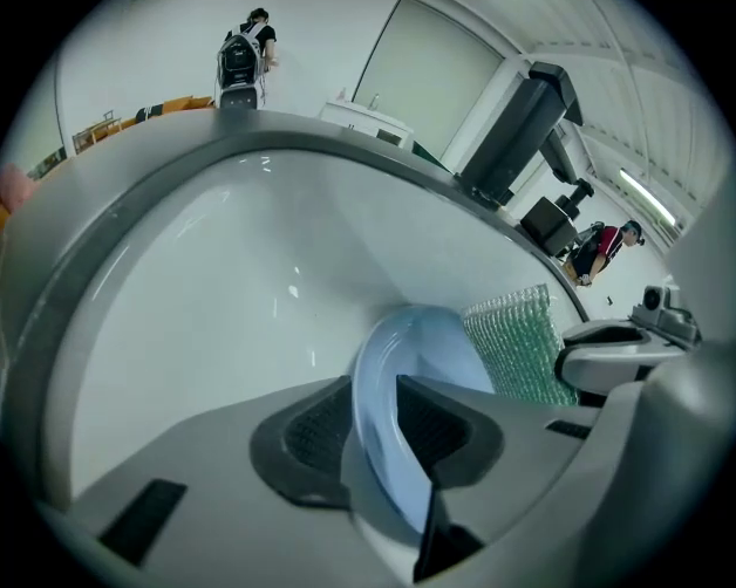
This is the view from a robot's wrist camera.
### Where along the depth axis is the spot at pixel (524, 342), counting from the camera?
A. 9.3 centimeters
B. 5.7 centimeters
A. 9.3 centimeters

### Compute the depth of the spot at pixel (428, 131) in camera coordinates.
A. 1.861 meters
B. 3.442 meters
A. 1.861 meters

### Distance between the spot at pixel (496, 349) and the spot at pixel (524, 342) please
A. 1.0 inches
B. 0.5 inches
A. 1.0 inches

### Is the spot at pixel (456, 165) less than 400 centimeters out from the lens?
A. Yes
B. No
A. Yes

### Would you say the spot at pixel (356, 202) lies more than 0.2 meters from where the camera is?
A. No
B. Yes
A. No

